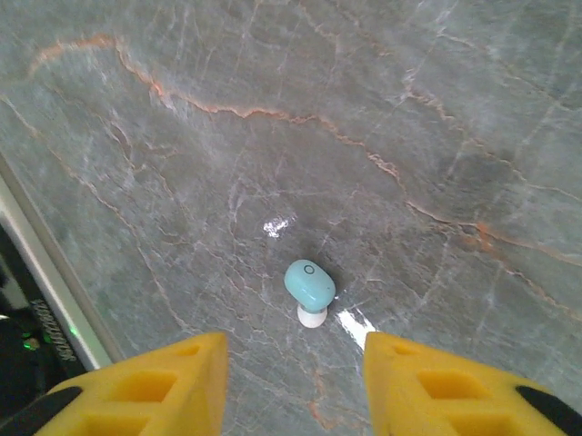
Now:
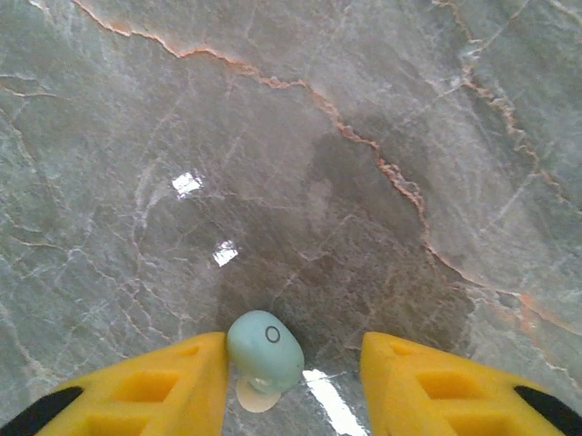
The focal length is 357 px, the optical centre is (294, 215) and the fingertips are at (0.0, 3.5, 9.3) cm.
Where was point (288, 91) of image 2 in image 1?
[306, 123]
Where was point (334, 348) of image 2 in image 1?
[360, 282]
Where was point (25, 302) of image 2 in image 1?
[172, 282]
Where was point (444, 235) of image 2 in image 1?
[416, 193]
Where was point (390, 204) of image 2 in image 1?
[378, 179]
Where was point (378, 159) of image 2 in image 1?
[366, 152]
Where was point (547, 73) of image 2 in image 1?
[458, 78]
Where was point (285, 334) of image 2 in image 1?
[319, 271]
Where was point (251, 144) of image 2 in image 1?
[290, 159]
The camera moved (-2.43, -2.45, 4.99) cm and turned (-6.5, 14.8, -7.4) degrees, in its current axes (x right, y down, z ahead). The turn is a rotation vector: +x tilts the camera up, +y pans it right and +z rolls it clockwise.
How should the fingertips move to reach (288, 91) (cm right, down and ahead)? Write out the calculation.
Match in image 1: (306, 123)
Lens distortion: small
Without the rotation = (306, 123) rotated by (6.5, -14.8, 7.4) degrees = (227, 72)
Parallax in x = 227 - 288 = -61 px
Pixels from centre = 227 - 294 = -67 px
Depth = (focal length * move right - pixels from centre * move ahead) / parallax = (357 * (-2.43) - (-67) * 4.99) / (-61) = (-867.51 - (-334.33)) / (-61) = -533.18 / (-61) = 8.7 cm
Right of the camera = (x - centre x) * depth / focal length = (288 - 294) * 8.7 / 357 = -0.1 cm
Down from the camera = (y - centre y) * depth / focal length = (91 - 215) * 8.7 / 357 = -3.0 cm
From the fingertips = (right, down, depth) - fingertips = (-0.1, -3.0, 8.7) - (0.0, 3.5, 9.3) = (-0.1, -6.5, -0.6) cm
Would the fingertips close on that exact spot? no
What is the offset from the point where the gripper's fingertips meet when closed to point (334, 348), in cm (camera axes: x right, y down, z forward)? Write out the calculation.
Match in image 1: (360, 282)
Lens distortion: small
Without the rotation = (360, 282) rotated by (6.5, -14.8, 7.4) degrees = (261, 242)
Parallax in y = 242 - 348 = -106 px
Pixels from centre = 242 - 215 = 27 px
Depth = (focal length * move down - pixels from centre * move ahead) / parallax = (357 * (-2.45) - 27 * 4.99) / (-106) = (-874.65 - 134.73) / (-106) = -1009.38 / (-106) = 9.5 cm
Right of the camera = (x - centre x) * depth / focal length = (334 - 294) * 9.5 / 357 = 1.1 cm
Down from the camera = (y - centre y) * depth / focal length = (348 - 215) * 9.5 / 357 = 3.5 cm
From the fingertips = (right, down, depth) - fingertips = (1.1, 3.5, 9.5) - (0.0, 3.5, 9.3) = (1.1, 0.0, 0.2) cm
Would the fingertips close on that exact spot? yes
